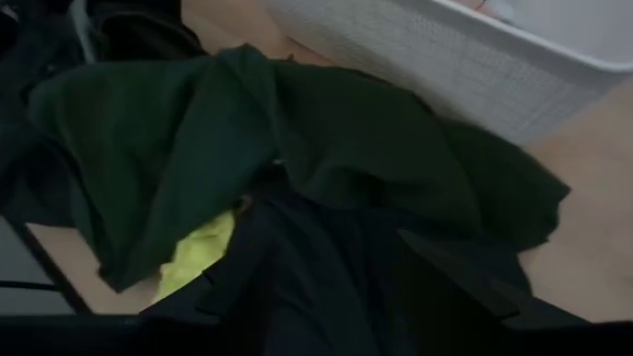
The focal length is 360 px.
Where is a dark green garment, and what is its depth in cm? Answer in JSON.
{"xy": [169, 129], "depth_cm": 38.1}
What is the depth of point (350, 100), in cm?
30.7
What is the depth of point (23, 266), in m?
0.539
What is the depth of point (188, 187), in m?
0.361
